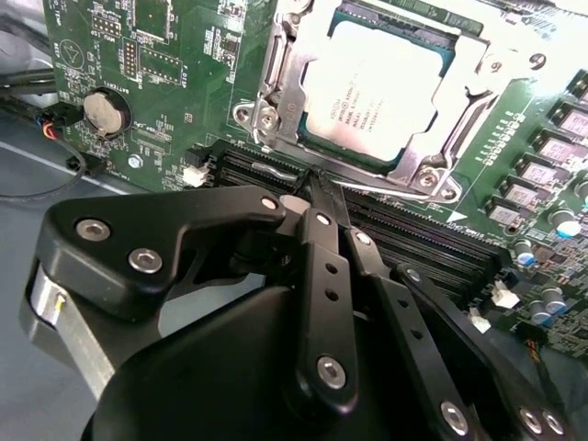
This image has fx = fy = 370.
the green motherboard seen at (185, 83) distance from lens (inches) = 6.3
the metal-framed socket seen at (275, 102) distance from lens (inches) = 5.9
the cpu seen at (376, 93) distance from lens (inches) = 5.2
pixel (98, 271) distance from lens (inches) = 2.6
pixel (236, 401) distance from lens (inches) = 2.4
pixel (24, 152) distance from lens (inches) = 8.0
